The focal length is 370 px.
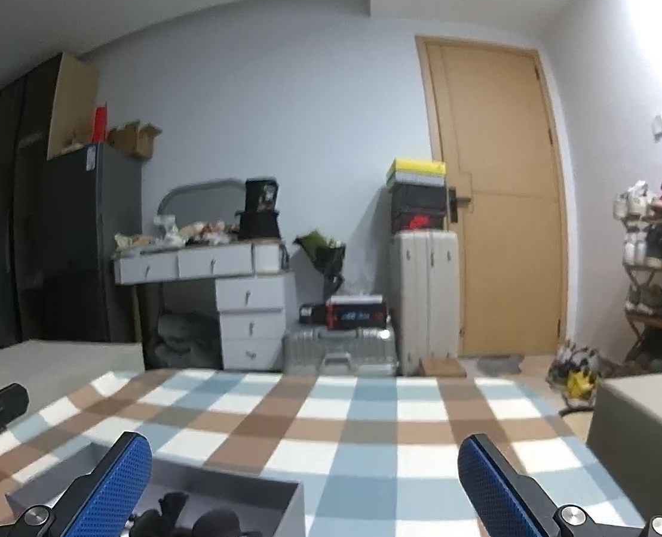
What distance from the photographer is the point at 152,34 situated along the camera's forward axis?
7.199ft

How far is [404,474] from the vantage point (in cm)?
29.2

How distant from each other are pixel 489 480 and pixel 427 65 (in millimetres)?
2515

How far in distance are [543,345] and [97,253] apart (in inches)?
108.25

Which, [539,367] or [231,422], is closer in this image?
[231,422]

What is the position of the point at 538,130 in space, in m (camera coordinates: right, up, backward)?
(1.360, 0.964, -2.047)

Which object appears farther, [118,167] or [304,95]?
[304,95]

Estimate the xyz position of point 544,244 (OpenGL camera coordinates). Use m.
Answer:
(1.355, 0.203, -2.070)

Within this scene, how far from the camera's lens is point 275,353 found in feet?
5.699

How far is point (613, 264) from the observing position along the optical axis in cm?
163.5

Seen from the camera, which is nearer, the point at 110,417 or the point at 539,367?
the point at 110,417

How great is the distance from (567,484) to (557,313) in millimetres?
2230

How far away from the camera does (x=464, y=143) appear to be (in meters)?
2.092

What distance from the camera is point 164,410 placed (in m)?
0.445

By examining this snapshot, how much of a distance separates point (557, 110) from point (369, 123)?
4.370 ft

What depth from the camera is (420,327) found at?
163.1 cm

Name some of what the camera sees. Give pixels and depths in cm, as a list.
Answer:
- checked tablecloth [356, 452]: 33.8 cm

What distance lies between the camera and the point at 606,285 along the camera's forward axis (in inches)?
67.15
